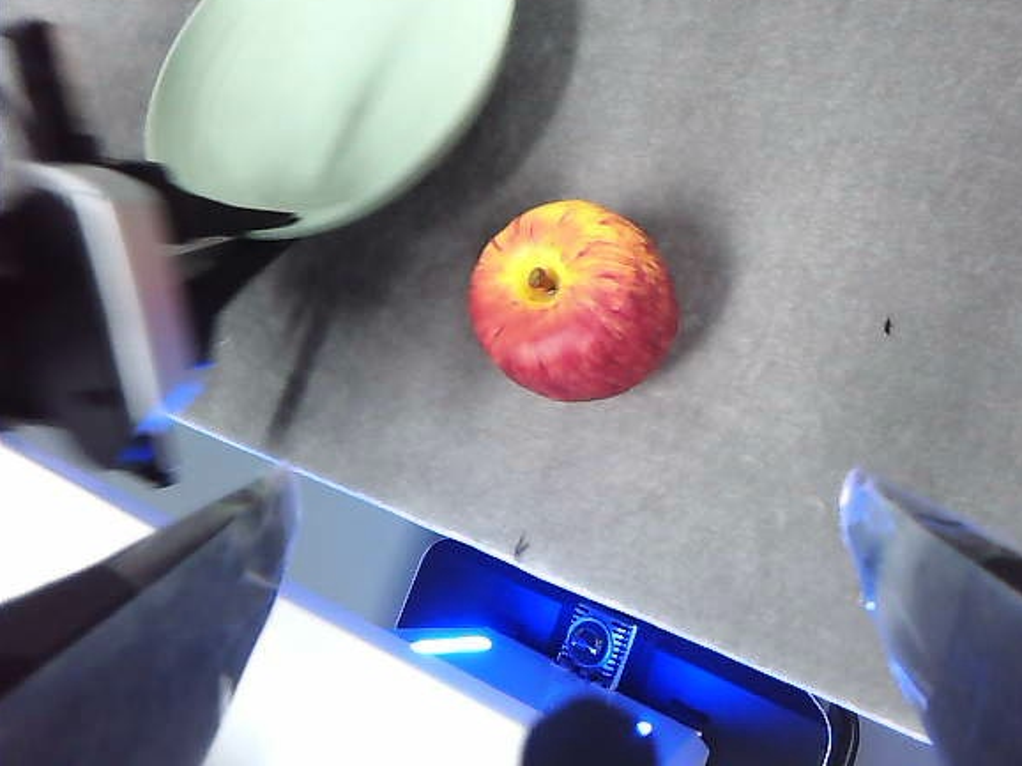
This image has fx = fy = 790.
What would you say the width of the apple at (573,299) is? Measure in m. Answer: 0.069 m
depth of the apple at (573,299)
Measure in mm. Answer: 260 mm
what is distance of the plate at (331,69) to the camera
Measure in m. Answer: 0.407 m
